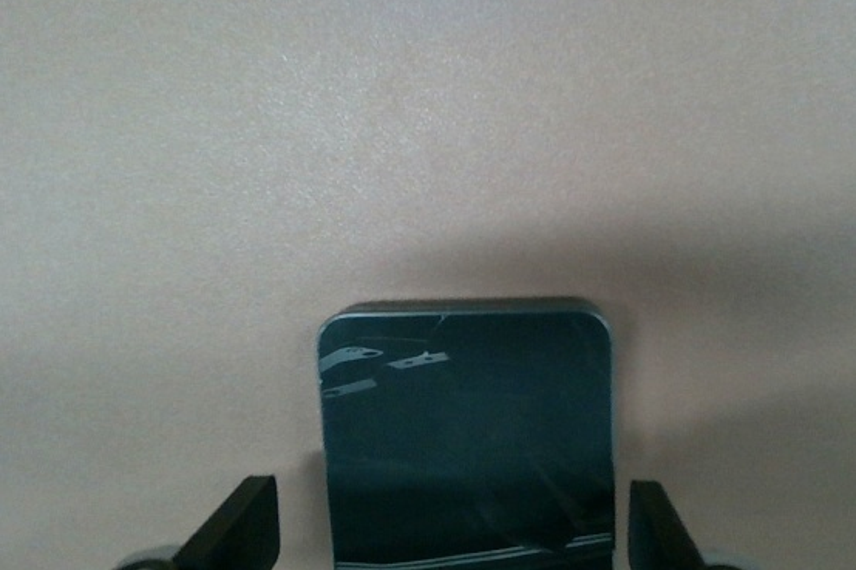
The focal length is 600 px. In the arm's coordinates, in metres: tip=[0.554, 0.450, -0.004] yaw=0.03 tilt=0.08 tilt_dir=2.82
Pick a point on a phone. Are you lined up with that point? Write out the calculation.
Phone: at (465, 461)
Spot straight below the gripper: (458, 494)
Offset right in the image ≈ 0.004 m
Offset up in the image ≈ 0.016 m
Image right, in the arm's axes = (cos(yaw), sin(yaw)) = (cos(0.03), sin(0.03)) = (1.000, 0.030)
Image up, in the arm's axes = (-sin(yaw), cos(yaw)) = (-0.030, 1.000)
Move = offset right * image right + offset up * image up = 0.004 * (1.000, 0.030) + 0.016 * (-0.030, 1.000) = (0.004, 0.016) m
Target = tip + move = (0.554, 0.450) + (0.004, 0.016) = (0.558, 0.466) m
Distance to move = sqrt(0.004^2 + 0.016^2) = 0.016 m
Lined up (within 0.02 m)? 0.016 < 0.02, so yes
